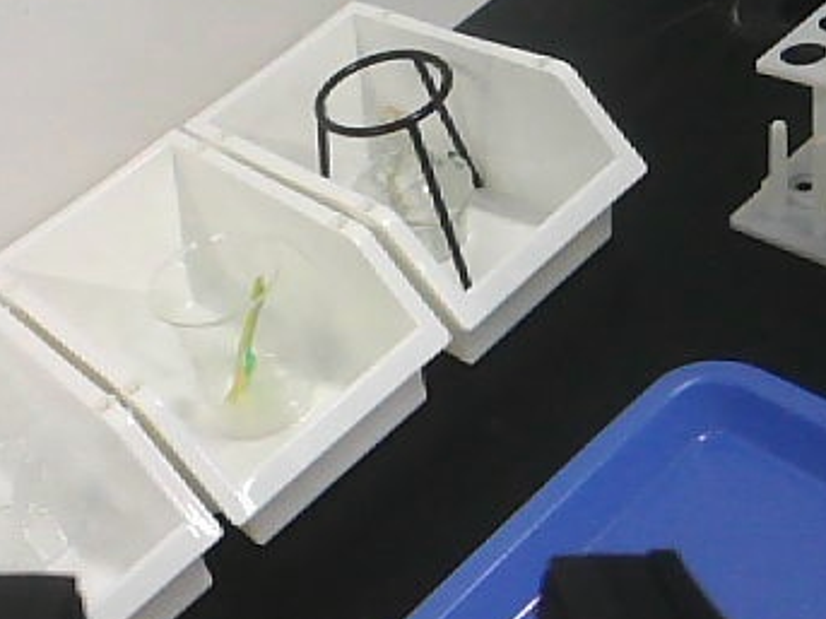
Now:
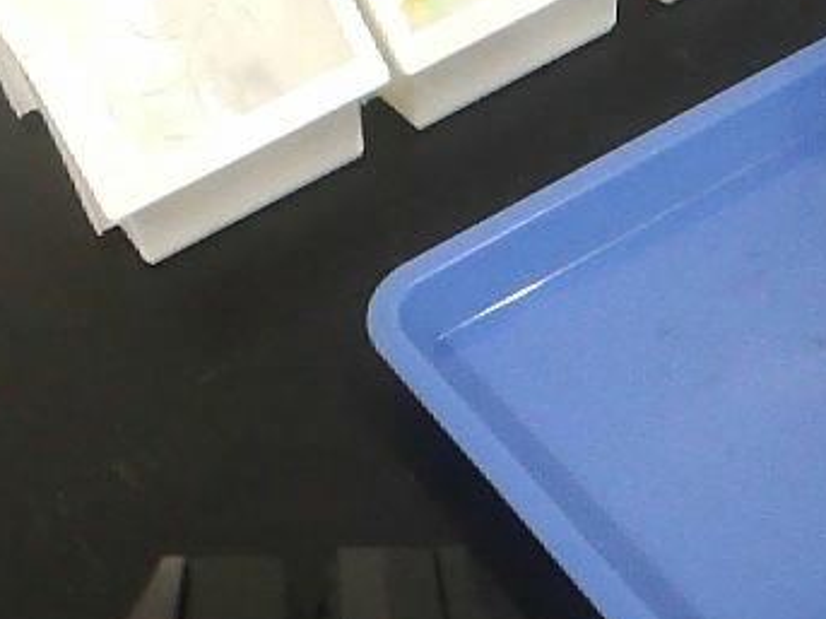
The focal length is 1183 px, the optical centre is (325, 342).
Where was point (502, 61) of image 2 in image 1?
[327, 465]
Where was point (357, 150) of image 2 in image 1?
[206, 583]
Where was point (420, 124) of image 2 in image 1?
[262, 539]
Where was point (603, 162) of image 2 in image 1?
[438, 596]
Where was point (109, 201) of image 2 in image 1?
out of view
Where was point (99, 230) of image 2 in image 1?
out of view
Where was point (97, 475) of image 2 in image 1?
out of view
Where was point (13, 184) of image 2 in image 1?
out of view
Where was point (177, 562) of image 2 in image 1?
on the gripper
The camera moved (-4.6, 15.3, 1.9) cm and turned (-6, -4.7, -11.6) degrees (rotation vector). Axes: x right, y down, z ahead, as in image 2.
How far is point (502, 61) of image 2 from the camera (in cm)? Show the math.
Same point in image 1: (327, 465)
Lens distortion: small
Corrected for the turn = (327, 465) rotated by (6, 4.7, 11.6) degrees = (411, 349)
Shift in y = 349 - 61 = 288 px
Pixels from centre = 349 - 342 = 7 px
Depth = (focal length × move down - pixels from centre × move ahead) / shift = (1183 × 15.3 - 7 × 1.9) / 288 = (18099.9 - 13.3) / 288 = 18086.6 / 288 = 62.8 cm
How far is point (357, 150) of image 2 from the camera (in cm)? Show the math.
Same point in image 1: (206, 583)
Lens distortion: small
Corrected for the turn = (206, 583) rotated by (6, 4.7, 11.6) degrees = (271, 437)
Shift in y = 437 - 150 = 287 px
Pixels from centre = 437 - 342 = 95 px
Depth = (focal length × move down - pixels from centre × move ahead) / shift = (1183 × 15.3 - 95 × 1.9) / 287 = (18099.9 - 180.5) / 287 = 17919.4 / 287 = 62.4 cm
